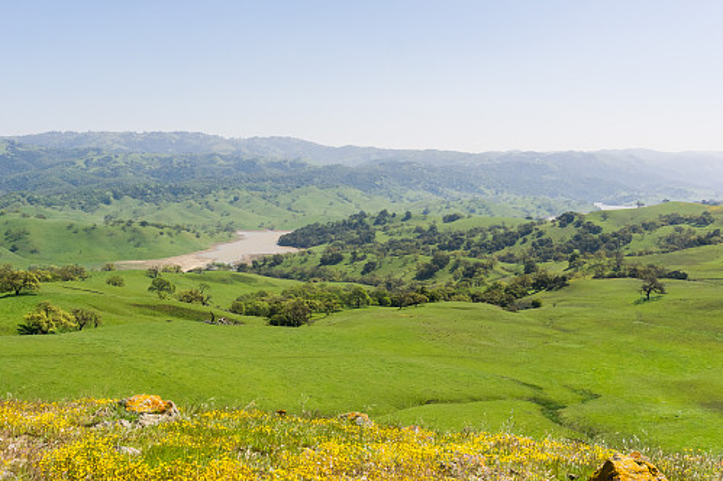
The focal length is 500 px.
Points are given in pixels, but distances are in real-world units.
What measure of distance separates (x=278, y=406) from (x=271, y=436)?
1362 inches

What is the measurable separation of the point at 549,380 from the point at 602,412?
17.2 meters

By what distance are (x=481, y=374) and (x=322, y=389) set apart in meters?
26.2

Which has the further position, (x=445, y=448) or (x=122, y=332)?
(x=122, y=332)

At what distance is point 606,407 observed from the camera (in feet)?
203

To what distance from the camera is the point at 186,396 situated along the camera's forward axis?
150ft

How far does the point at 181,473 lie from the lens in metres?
10.6

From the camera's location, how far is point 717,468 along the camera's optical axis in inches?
690

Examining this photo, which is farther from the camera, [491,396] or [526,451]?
[491,396]

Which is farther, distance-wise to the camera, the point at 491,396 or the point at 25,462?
the point at 491,396

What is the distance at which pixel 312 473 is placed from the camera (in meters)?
11.7

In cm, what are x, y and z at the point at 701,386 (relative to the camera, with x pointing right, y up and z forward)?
(4572, -2077, 7646)

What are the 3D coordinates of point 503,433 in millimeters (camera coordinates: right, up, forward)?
(5278, -7584, 19944)

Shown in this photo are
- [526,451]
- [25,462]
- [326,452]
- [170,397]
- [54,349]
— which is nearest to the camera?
[25,462]

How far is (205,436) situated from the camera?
1422 centimetres

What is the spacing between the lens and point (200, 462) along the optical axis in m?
11.5

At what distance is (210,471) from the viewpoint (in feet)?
34.8

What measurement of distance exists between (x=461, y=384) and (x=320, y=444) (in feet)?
180

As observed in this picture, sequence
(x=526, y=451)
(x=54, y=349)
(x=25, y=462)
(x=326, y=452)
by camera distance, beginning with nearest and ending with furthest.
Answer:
(x=25, y=462) < (x=326, y=452) < (x=526, y=451) < (x=54, y=349)

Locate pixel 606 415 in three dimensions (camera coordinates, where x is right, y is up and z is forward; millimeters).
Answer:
(25952, -19500, 58487)

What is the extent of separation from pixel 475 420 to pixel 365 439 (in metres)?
36.1

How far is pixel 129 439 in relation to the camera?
43.2 ft

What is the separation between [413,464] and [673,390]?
242 ft
